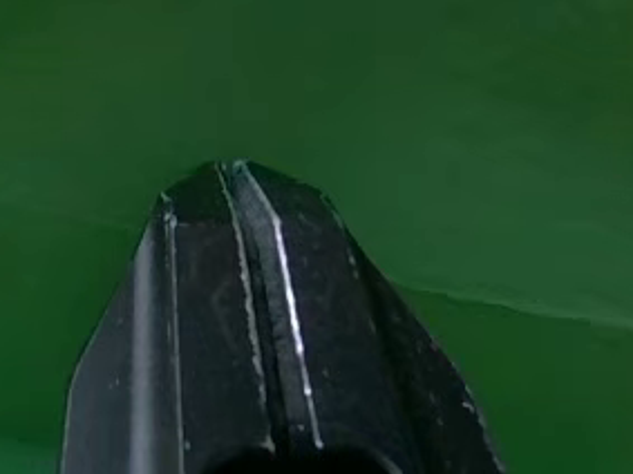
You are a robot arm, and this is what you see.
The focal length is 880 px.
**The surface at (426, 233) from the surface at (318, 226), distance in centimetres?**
3.0 cm.

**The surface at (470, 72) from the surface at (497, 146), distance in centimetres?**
0.9 cm.

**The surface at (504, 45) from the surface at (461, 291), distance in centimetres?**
2.8 cm.

